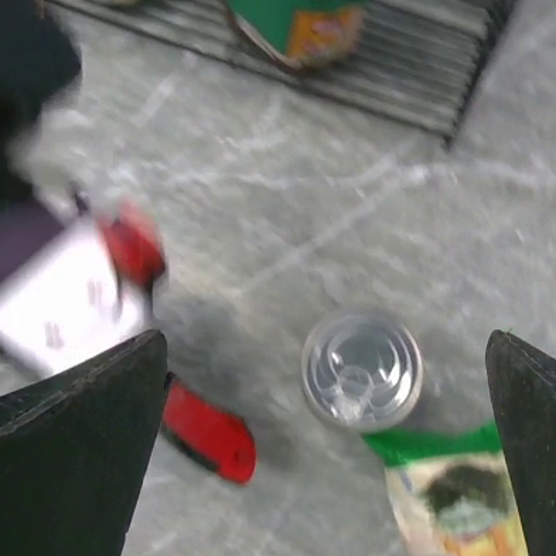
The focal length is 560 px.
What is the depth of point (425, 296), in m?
0.459
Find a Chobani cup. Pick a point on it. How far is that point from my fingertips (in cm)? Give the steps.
Where the fingertips would meet: at (326, 344), depth ≈ 14.9 cm
Chobani cup: at (361, 364), depth ≈ 33.4 cm
Forward = object depth - fingertip depth = 33.4 - 14.9 = 18.5 cm
Right of the fingertips ≈ 1.4 cm
Down from the fingertips ≈ 3.5 cm
Straight-line distance = √(forward² + right² + down²) = √(18.5² + 1.4² + 3.5²) = 18.9 cm
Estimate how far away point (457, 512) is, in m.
0.337
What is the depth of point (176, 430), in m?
0.346
